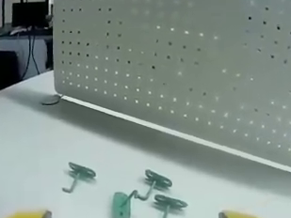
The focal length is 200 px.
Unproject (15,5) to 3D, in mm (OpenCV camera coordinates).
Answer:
(-1744, -1477, 2030)

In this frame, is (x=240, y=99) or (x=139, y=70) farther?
(x=139, y=70)

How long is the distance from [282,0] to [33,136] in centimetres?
51.3

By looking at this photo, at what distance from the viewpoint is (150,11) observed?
1.084 feet

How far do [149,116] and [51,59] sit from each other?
7.177 ft

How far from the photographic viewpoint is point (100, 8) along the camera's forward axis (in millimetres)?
365

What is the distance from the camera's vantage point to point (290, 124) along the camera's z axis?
301 mm

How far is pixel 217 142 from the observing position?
0.379 metres

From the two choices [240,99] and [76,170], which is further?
[240,99]

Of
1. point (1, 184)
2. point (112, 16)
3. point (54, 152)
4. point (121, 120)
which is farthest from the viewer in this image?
point (121, 120)

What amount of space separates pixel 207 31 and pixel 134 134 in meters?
0.238

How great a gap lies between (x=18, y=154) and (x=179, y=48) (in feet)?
1.118

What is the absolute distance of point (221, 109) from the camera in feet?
1.148

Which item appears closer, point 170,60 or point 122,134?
point 170,60

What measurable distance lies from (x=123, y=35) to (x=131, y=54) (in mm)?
42

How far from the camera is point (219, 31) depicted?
300mm

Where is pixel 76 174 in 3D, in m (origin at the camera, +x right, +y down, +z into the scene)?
(-0.104, 0.098, 0.274)

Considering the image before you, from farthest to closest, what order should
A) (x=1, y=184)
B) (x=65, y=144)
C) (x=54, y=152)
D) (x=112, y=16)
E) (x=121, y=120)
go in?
(x=121, y=120) → (x=112, y=16) → (x=65, y=144) → (x=54, y=152) → (x=1, y=184)

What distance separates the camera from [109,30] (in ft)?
1.230

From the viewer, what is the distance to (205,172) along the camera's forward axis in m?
0.317

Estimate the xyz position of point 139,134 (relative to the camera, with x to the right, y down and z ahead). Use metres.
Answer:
(-0.011, 0.050, 0.398)

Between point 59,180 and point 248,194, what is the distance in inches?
11.78

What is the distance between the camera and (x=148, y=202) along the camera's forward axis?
0.817 feet
